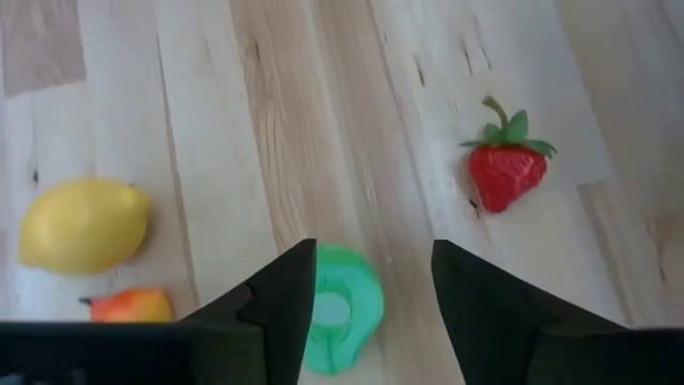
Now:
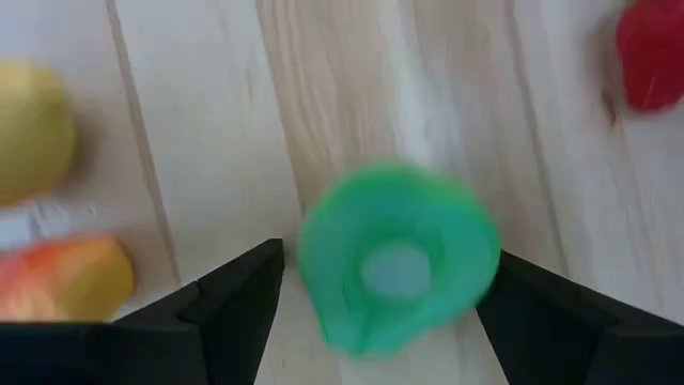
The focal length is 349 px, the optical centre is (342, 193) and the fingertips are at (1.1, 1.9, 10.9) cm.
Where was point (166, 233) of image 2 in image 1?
[193, 287]
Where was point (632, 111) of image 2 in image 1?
[488, 212]
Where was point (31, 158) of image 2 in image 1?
[124, 242]
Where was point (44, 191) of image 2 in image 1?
[120, 261]
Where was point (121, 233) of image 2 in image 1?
[164, 287]
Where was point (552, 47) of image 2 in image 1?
[436, 172]
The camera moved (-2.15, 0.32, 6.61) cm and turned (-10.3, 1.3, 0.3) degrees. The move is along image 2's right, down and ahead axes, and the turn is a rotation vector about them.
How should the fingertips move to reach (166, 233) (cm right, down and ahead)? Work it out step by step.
Match in image 1: (193, 287)
Lens distortion: small
With the camera's turn undone = (193, 287) rotated by (10.3, -1.3, -0.3) degrees = (189, 224)
Shift in x = 189 - 166 = 23 px
Pixels from centre = 189 - 342 = -153 px
Depth = (focal length · move right - pixels from centre · move ahead) / shift = (349 · (-2.15) - (-153) · 6.61) / 23 = (-750.35 - (-1011.33)) / 23 = 260.98 / 23 = 11.3 cm
Right of the camera = (x - centre x) · depth / focal length = (166 - 342) · 11.3 / 349 = -5.7 cm
Down from the camera = (y - centre y) · depth / focal length = (233 - 193) · 11.3 / 349 = 1.3 cm
Offset = (right, down, depth) - fingertips = (-5.7, 1.3, 11.3) - (1.1, 1.9, 10.9) = (-6.8, -0.6, 0.4) cm
Between the fingers? no
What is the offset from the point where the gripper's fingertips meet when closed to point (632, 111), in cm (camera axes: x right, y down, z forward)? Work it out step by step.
Match in image 1: (488, 212)
Lens distortion: small
With the camera's turn undone = (488, 212) rotated by (10.3, -1.3, -0.3) degrees = (480, 148)
Shift in x = 480 - 632 = -152 px
Pixels from centre = 480 - 342 = 138 px
Depth = (focal length · move right - pixels from centre · move ahead) / shift = (349 · (-2.15) - 138 · 6.61) / (-152) = (-750.35 - 912.18) / (-152) = -1662.53 / (-152) = 10.9 cm
Right of the camera = (x - centre x) · depth / focal length = (632 - 342) · 10.9 / 349 = 9.1 cm
Down from the camera = (y - centre y) · depth / focal length = (111 - 193) · 10.9 / 349 = -2.6 cm
Offset = (right, down, depth) - fingertips = (9.1, -2.6, 10.9) - (1.1, 1.9, 10.9) = (8.0, -4.5, 0.0) cm
Between the fingers? no
